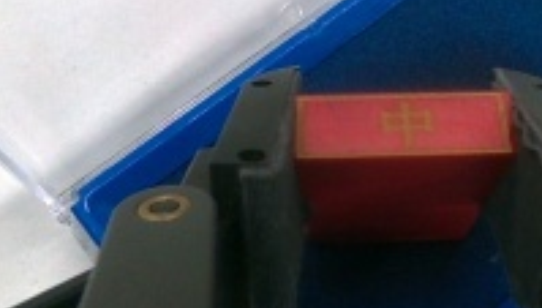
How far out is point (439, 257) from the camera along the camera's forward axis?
0.117m

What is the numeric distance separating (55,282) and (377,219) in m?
0.076

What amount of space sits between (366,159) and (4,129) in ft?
0.345

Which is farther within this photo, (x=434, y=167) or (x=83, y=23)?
(x=83, y=23)

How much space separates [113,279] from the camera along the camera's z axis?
0.066 m

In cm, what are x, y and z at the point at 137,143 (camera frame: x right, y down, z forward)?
(-2.8, -0.2, 13.3)

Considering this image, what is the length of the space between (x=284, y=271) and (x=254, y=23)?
9.2 cm

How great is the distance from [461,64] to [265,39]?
2.10 inches

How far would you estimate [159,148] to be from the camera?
13.1cm

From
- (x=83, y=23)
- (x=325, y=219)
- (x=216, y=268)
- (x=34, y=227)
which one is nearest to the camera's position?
(x=216, y=268)

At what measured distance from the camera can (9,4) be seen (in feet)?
0.569

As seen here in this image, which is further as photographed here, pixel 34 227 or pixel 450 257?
pixel 34 227

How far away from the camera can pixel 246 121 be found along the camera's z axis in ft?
0.301

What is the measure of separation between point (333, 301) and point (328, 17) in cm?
6.5

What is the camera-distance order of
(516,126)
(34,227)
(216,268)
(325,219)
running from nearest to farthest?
(216,268) → (516,126) → (325,219) → (34,227)

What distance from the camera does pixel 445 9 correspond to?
139 millimetres

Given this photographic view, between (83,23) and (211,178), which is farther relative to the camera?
(83,23)

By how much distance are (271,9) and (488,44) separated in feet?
0.196

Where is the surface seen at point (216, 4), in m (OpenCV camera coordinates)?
(-0.014, -0.041, 0.166)

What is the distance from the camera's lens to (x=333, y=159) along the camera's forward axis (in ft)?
0.302

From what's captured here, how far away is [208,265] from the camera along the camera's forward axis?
0.221ft

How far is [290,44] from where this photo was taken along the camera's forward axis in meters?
0.137

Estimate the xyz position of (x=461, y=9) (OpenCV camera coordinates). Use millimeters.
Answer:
(46, -35, 139)
